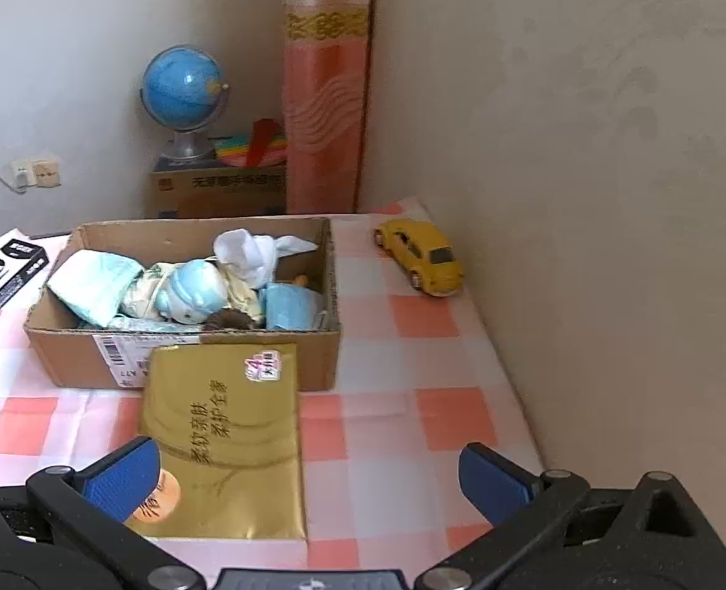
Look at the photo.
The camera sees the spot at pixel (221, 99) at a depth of 101.1 cm.
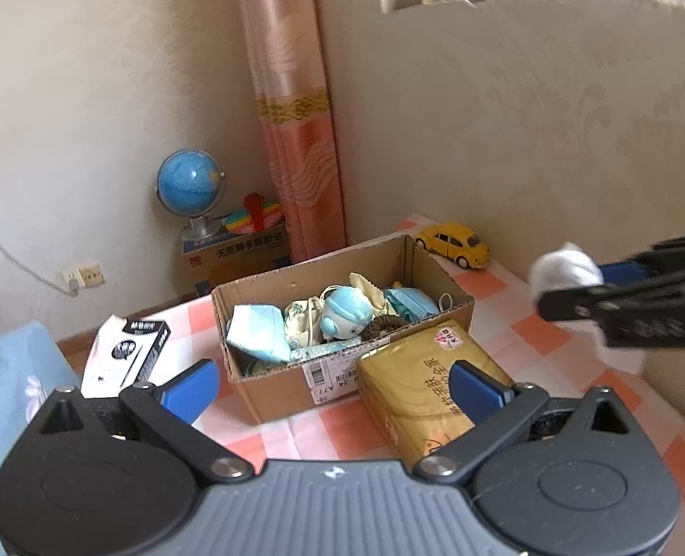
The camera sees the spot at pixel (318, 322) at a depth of 35.0 cm.
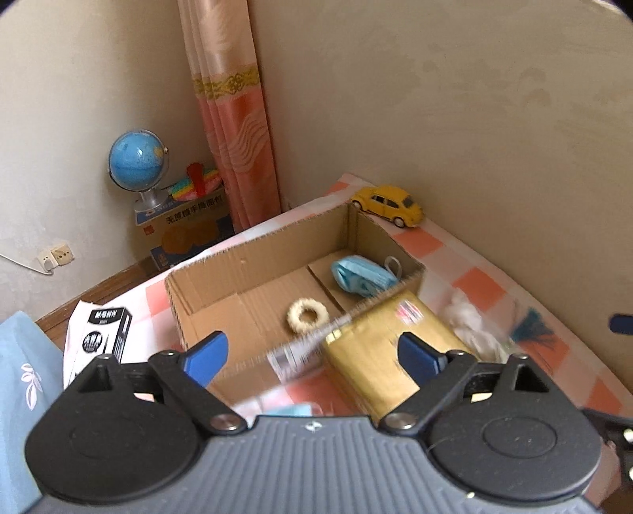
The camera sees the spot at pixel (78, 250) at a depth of 94.1 cm.
